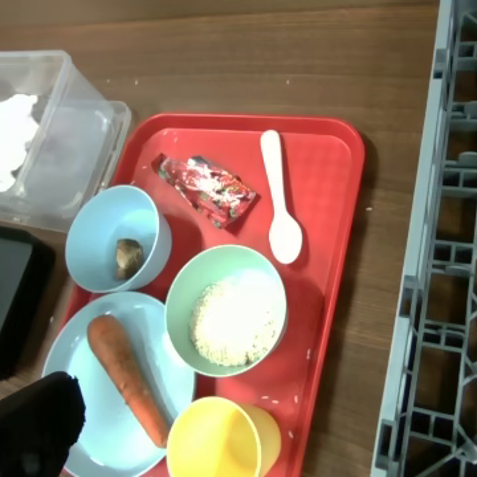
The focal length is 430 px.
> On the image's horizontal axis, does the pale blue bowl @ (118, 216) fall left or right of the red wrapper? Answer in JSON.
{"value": "left"}
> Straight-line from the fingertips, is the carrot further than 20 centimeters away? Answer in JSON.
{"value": true}
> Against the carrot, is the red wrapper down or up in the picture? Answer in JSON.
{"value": "up"}
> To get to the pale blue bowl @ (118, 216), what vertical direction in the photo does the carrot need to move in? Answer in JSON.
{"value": "up"}
